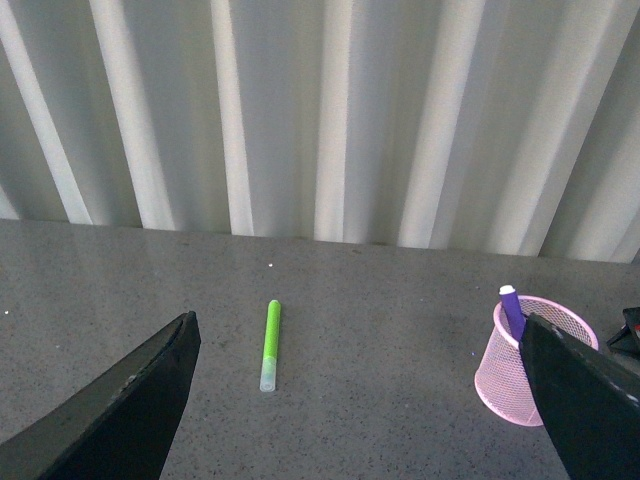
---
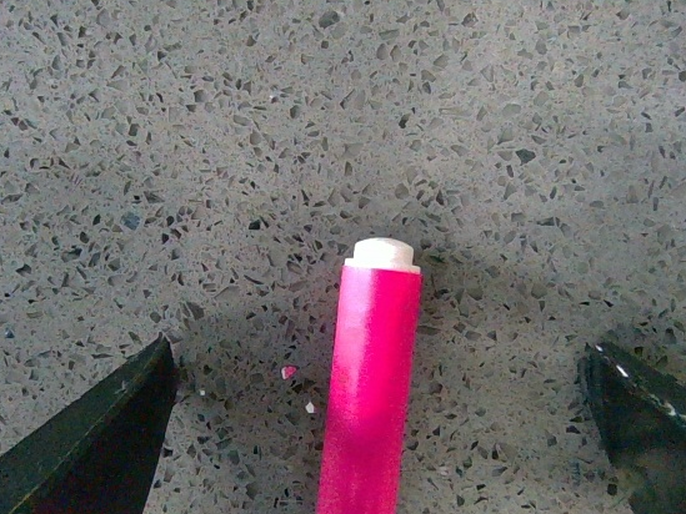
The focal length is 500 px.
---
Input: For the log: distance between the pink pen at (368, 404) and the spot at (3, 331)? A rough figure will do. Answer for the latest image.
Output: about 80 millimetres
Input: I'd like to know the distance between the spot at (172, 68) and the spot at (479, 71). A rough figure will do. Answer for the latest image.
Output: about 67 millimetres
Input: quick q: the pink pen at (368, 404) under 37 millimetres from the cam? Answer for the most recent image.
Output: nope
